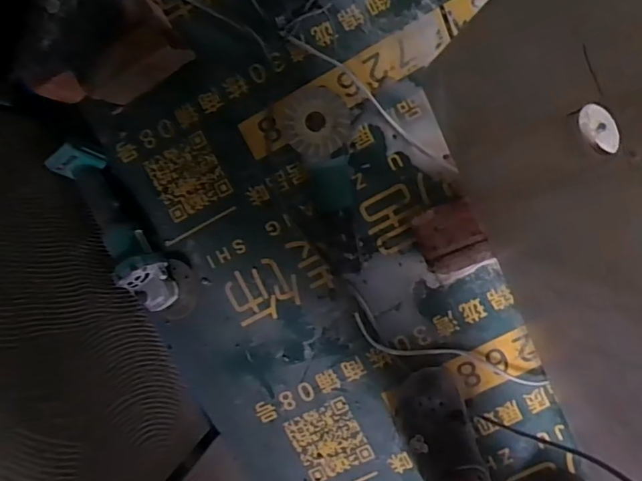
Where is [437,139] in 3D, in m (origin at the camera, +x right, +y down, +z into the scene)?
(0.180, -0.156, 0.825)

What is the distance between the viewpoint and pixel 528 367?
0.83m

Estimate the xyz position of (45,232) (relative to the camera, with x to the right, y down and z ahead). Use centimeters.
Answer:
(-39.5, -1.1, 76.1)

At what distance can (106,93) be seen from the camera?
32.51 inches

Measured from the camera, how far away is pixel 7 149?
78.7 cm

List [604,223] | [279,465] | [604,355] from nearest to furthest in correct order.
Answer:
[604,223]
[604,355]
[279,465]

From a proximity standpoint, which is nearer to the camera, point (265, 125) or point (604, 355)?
point (604, 355)

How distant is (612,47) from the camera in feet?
1.26

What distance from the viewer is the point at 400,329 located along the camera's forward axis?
87.0 centimetres

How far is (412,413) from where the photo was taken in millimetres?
815

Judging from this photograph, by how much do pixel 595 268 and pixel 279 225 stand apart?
0.47 meters

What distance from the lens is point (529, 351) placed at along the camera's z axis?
82.4 cm

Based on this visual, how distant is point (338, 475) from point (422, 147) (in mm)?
546

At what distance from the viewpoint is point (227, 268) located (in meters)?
0.88

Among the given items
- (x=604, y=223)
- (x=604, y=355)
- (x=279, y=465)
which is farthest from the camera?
(x=279, y=465)

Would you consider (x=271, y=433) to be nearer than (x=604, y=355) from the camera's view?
No

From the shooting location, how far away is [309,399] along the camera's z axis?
0.86m

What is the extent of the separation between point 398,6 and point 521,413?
2.167ft

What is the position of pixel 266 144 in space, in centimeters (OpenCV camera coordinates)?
(-8.8, -15.5, 85.9)

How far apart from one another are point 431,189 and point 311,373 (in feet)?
1.17

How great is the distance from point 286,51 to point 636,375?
655mm

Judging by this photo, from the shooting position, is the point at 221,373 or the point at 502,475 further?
the point at 221,373

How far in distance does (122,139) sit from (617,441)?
2.771 ft
